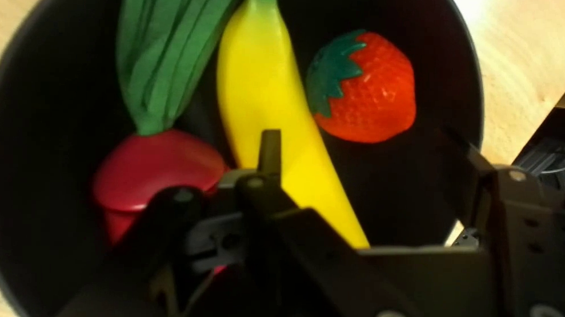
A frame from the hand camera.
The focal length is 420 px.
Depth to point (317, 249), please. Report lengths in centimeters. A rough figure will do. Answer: ~8 centimeters
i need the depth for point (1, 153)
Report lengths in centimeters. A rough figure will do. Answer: ~12 centimeters
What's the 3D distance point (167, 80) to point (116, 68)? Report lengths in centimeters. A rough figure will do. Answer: ~2 centimeters
